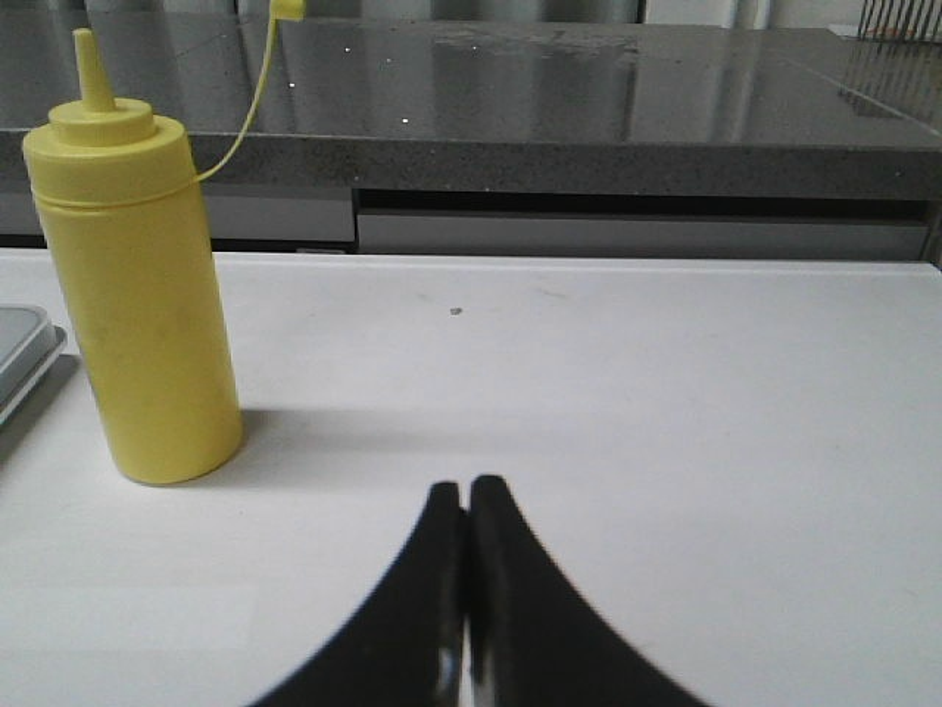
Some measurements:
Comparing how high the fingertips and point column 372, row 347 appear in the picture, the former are lower.
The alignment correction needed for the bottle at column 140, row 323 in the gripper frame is 139 mm to the left and 30 mm down.
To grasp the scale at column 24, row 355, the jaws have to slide left.
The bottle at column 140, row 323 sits 233 mm from the gripper's fingertips.
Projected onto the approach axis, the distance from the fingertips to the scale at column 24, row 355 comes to 259 mm.
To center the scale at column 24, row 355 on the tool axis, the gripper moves 239 mm to the left and 74 mm down.
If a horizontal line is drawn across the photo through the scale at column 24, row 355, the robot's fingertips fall below it.
